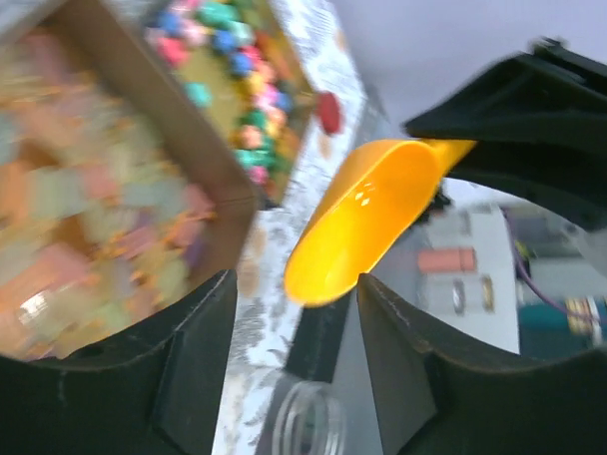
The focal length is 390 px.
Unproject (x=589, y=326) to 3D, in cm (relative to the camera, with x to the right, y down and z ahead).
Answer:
(165.9, 57.6, 225.2)

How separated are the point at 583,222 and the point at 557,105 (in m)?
0.07

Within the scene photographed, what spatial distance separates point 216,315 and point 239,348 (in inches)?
10.26

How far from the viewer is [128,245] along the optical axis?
0.26 meters

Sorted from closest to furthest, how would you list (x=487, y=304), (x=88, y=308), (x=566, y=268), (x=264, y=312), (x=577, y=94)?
(x=577, y=94) → (x=88, y=308) → (x=264, y=312) → (x=487, y=304) → (x=566, y=268)

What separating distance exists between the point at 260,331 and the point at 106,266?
0.620ft

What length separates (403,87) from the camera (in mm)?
772

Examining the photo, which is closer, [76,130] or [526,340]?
[76,130]

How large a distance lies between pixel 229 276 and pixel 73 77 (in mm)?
182

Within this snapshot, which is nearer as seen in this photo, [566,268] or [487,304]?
[487,304]

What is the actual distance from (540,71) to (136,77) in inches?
9.49

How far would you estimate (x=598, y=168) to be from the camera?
8.77 inches

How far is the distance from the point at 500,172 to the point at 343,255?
0.379 ft

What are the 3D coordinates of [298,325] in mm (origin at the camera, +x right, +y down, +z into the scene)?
(-7, 116, 459)

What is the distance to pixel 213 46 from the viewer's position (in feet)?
1.18

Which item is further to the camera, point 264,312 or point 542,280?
point 542,280

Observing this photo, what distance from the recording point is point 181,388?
8.6cm

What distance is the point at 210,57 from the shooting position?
357 millimetres

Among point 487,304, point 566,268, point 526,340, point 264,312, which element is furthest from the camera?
point 566,268

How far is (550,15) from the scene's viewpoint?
2.006 feet

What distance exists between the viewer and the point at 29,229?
207mm

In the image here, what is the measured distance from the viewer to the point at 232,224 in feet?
1.03

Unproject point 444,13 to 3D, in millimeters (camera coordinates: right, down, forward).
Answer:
(232, -352, 645)
